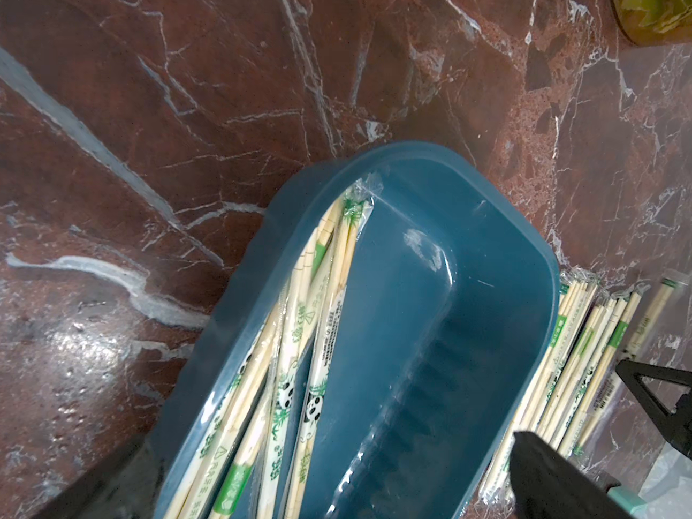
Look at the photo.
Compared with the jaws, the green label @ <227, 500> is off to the left.
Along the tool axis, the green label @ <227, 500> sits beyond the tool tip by 5cm.
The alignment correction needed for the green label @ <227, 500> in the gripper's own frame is 5cm left and 11cm down.
